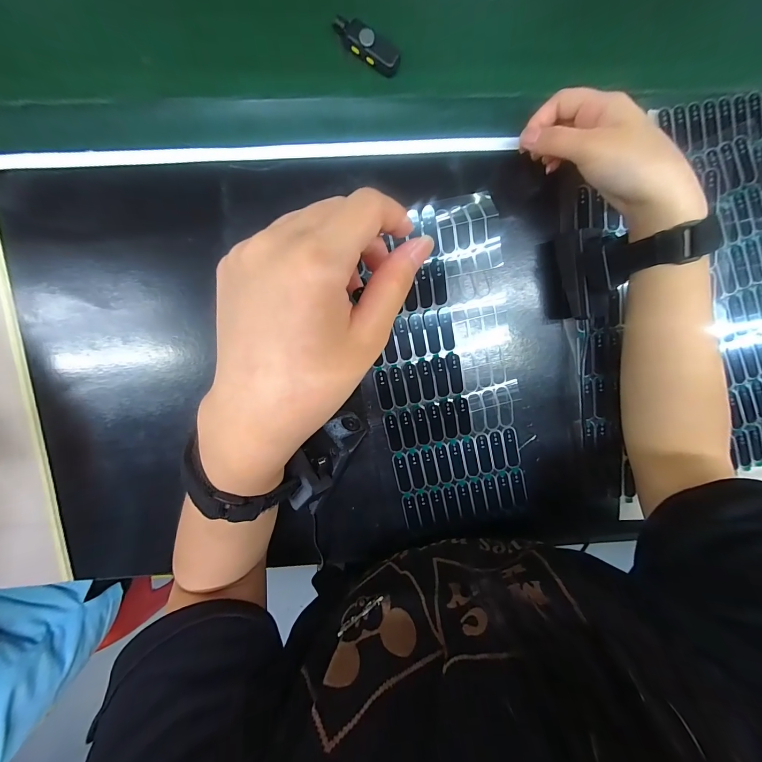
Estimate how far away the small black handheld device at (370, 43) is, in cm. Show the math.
Edge pixels: (332, 21), (398, 67)
True span ≈ 6.5 cm
Apparent span = √((398 − 332)² + (67 − 21)²) = 80 px
Focal length ≈ 340 px
Distance from the camera = focal length × true span / apparent span = 340 × 6.5 / 80 = 27.6 cm
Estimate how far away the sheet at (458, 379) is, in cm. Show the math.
Edge pixels: (426, 203), (464, 520)
True span ≈ 28.6 cm
Apparent span = √((464 − 426)² + (520 − 203)²) = 319 px
Distance from the camera = focal length × true span / apparent span = 340 × 28.6 / 319 = 30.5 cm
